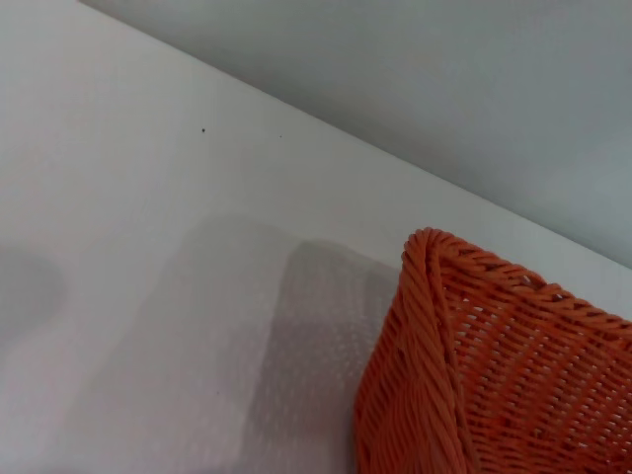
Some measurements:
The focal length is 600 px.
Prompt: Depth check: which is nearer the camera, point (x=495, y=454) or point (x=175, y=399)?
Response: point (x=175, y=399)

